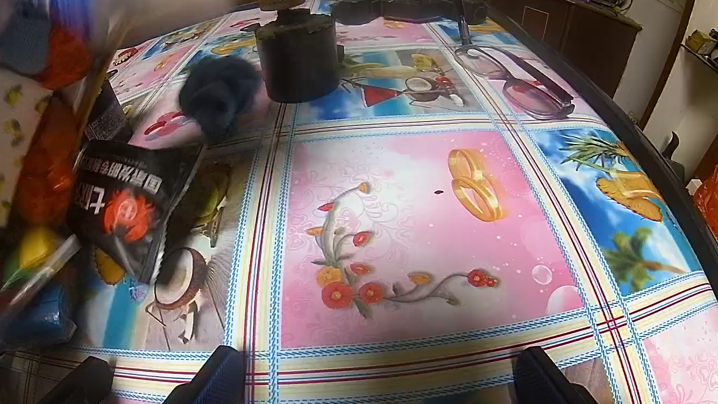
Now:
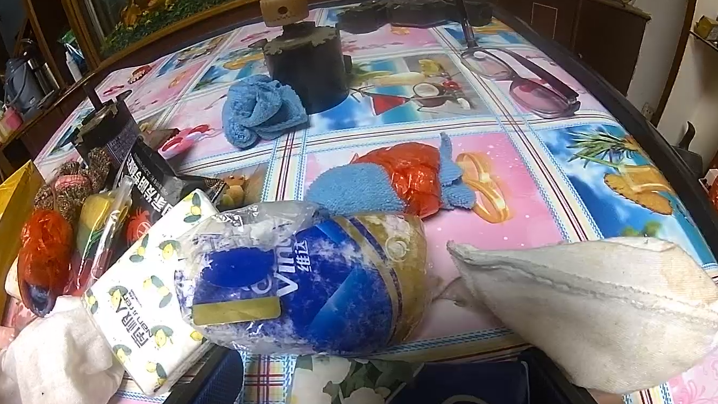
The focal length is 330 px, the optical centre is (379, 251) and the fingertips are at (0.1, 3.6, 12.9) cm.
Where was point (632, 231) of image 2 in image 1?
[623, 235]
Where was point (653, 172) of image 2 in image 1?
[644, 179]
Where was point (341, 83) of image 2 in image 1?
[332, 73]
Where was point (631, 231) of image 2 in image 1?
[622, 235]
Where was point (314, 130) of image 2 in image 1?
[303, 119]
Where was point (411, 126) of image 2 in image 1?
[403, 119]
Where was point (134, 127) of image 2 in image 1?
[117, 108]
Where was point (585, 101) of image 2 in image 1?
[578, 105]
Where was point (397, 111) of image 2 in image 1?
[388, 103]
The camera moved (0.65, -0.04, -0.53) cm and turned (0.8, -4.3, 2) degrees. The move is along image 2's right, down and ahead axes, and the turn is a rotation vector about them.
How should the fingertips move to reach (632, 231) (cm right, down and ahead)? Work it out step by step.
Same point in image 1: (623, 235)
Lens distortion: too large to triangulate
Depth by eye ~ 13.5 cm
Right of the camera ~ 13.3 cm
Down from the camera ~ -1.1 cm
Offset = (right, down, depth) - fingertips = (13.3, -1.1, 13.5) - (0.1, 3.6, 12.9) = (13.2, -4.7, 0.6) cm
Between the fingers? no
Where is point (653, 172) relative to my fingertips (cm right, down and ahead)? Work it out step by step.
Same point in image 1: (644, 179)
Lens distortion: too large to triangulate
Depth by eye ~ 15.6 cm
Right of the camera ~ 18.1 cm
Down from the camera ~ -5.2 cm
Offset = (right, down, depth) - fingertips = (18.1, -5.2, 15.6) - (0.1, 3.6, 12.9) = (18.0, -8.8, 2.7) cm
Between the fingers? no
